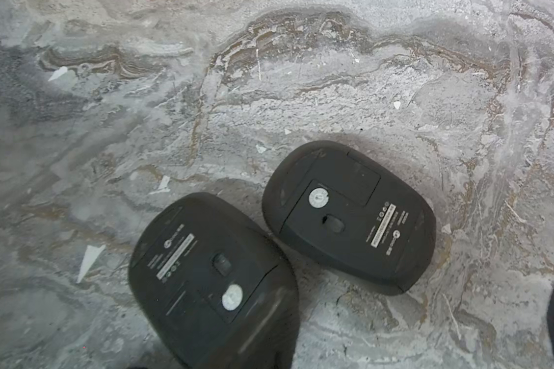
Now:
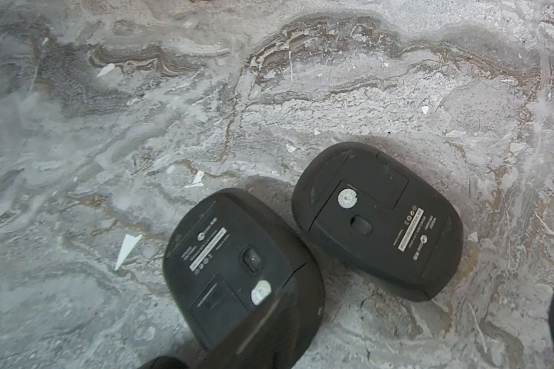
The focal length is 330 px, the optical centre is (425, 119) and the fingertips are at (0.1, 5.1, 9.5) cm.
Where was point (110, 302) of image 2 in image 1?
[74, 316]
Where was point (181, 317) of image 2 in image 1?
[150, 326]
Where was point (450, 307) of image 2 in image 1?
[425, 299]
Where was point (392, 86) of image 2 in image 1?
[363, 82]
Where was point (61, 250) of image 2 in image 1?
[16, 265]
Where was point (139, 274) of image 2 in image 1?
[103, 286]
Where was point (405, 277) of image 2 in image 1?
[378, 272]
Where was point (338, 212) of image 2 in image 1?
[310, 212]
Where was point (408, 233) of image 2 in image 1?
[381, 229]
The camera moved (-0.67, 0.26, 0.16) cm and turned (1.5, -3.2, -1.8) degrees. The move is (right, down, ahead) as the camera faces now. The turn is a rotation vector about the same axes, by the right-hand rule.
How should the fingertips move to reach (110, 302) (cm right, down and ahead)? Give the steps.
In image 1: (74, 316)
Lens distortion: small
Corrected for the turn = (74, 316) rotated by (-1.5, 3.2, 1.8) degrees = (101, 306)
Parallax in x = 101 - 110 = -9 px, too small to triangulate
Estimated depth ≈ 18.7 cm
Right of the camera ≈ -17.9 cm
Down from the camera ≈ 9.7 cm
Offset = (right, down, depth) - fingertips = (-17.9, 9.7, 18.7) - (0.1, 5.1, 9.5) = (-18.0, 4.6, 9.2) cm
Would the fingertips close on that exact spot? no
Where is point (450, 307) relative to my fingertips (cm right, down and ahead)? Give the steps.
In image 1: (425, 299)
Lens distortion: small
Corrected for the turn = (425, 299) rotated by (-1.5, 3.2, 1.8) degrees = (438, 311)
Parallax in x = 438 - 450 = -12 px
Pixels from centre = 438 - 425 = 13 px
Depth = (focal length · move right - pixels from centre · move ahead) / parallax = (330 · (-0.67) - 13 · 0.16) / (-12) = (-221.1 - 2.08) / (-12) = -223.18 / (-12) = 18.6 cm
Right of the camera ≈ 1.4 cm
Down from the camera ≈ 10.0 cm
Offset = (right, down, depth) - fingertips = (1.4, 10.0, 18.6) - (0.1, 5.1, 9.5) = (1.3, 4.9, 9.1) cm
Would the fingertips close on that exact spot? no
